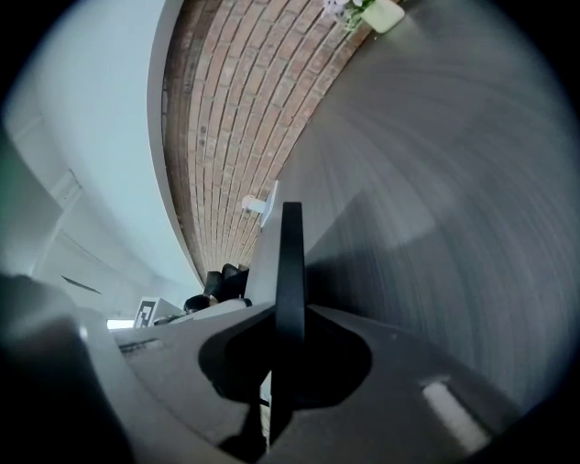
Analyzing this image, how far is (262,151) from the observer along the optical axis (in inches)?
24.30

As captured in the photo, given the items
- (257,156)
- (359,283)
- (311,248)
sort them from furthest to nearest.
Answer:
1. (257,156)
2. (311,248)
3. (359,283)

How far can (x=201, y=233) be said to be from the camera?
4.187 feet

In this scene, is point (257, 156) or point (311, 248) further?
point (257, 156)

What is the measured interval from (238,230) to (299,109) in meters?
1.009

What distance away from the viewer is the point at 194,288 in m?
3.311

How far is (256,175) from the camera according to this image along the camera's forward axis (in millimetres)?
733

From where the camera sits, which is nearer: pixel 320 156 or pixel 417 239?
pixel 417 239

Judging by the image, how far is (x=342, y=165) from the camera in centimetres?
18.2

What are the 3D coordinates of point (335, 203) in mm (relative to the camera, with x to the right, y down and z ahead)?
(60, -38, 173)

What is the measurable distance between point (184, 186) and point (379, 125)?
1.094m

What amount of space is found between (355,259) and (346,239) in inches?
0.99

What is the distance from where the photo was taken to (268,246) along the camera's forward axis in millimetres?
451

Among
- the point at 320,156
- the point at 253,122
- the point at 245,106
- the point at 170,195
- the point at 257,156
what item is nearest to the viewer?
the point at 320,156

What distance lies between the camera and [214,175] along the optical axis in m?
0.735

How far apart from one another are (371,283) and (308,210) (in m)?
0.175

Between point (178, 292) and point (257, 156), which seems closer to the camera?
point (257, 156)

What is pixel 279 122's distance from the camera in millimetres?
501

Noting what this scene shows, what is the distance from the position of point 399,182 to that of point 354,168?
7.4 cm

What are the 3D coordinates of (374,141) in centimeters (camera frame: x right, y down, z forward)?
(9.8, -10.5, 13.0)

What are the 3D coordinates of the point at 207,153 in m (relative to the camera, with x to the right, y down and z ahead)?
(-0.441, -0.420, 0.621)

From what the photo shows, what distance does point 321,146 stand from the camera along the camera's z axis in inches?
11.12

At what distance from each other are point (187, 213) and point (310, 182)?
119.2 centimetres
